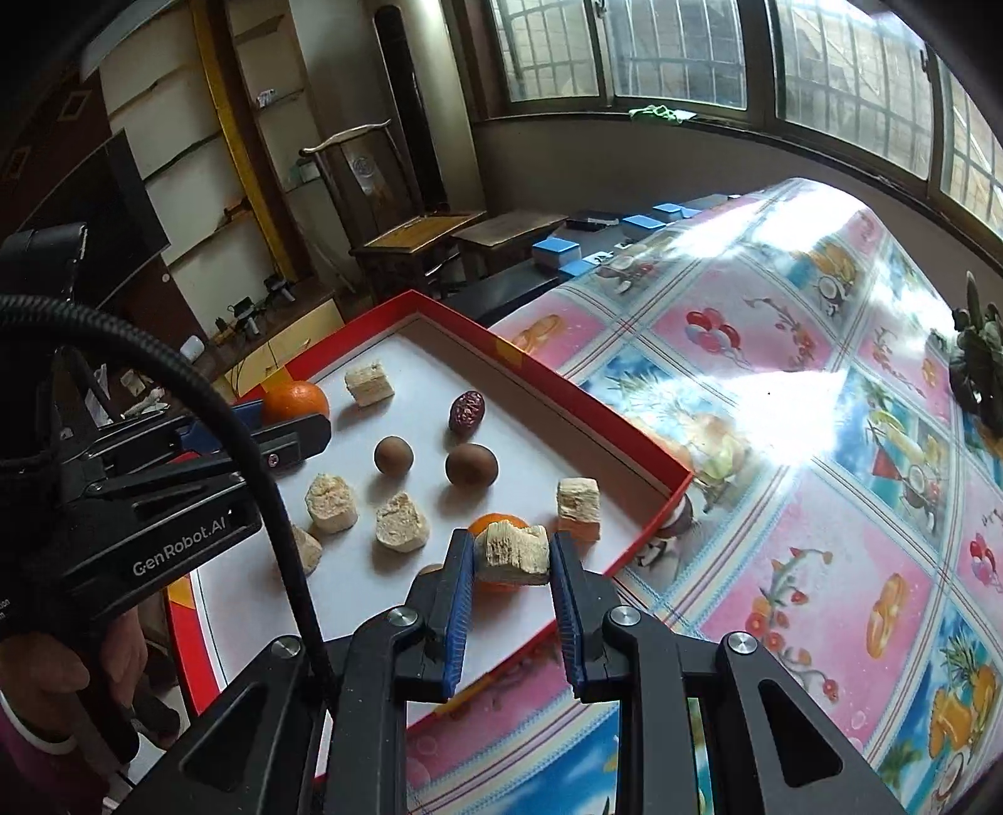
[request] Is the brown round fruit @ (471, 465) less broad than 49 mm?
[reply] yes
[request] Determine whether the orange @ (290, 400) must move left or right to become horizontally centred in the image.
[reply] right
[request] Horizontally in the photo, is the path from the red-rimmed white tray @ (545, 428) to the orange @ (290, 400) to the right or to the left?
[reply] left
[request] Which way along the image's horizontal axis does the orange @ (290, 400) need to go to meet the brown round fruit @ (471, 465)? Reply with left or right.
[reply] right
